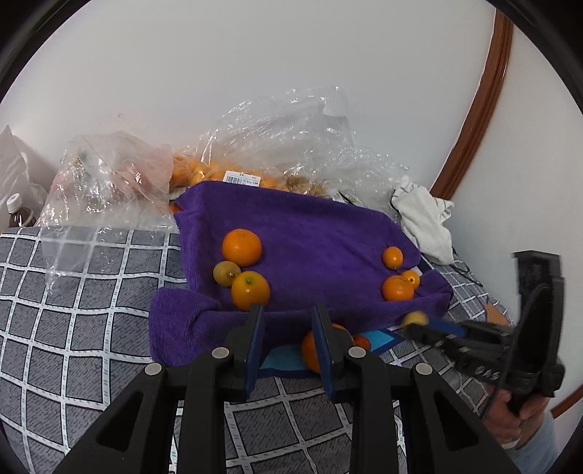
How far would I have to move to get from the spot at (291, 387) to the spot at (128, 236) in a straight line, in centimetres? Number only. 21.4
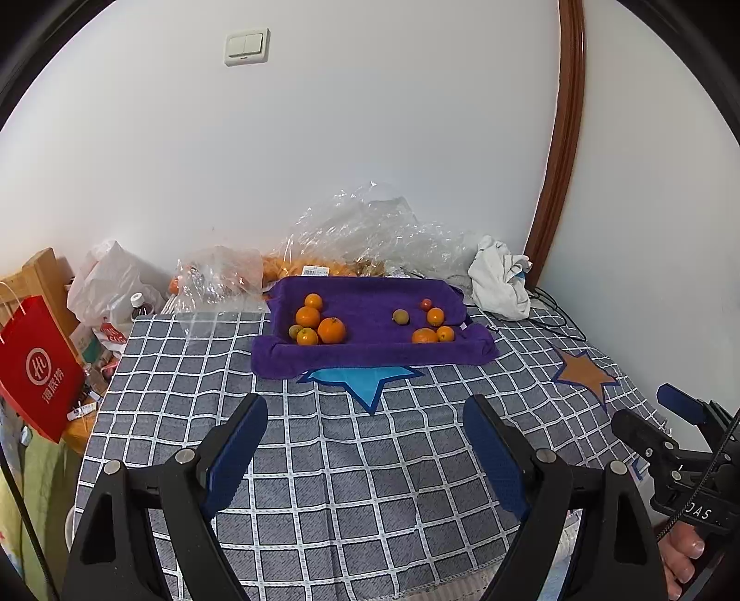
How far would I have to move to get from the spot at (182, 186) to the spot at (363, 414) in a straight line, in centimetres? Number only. 59.9
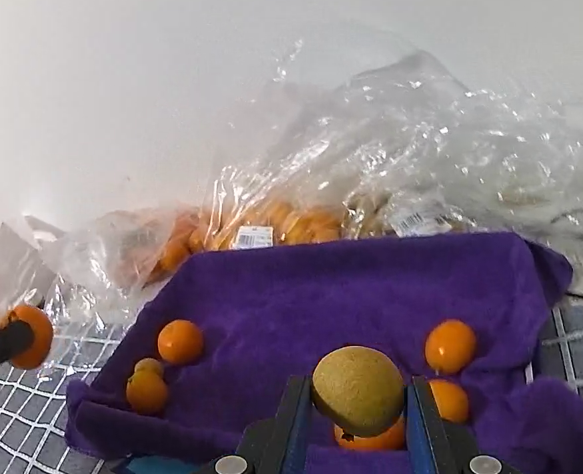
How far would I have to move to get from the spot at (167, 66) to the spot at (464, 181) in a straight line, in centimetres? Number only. 37.9
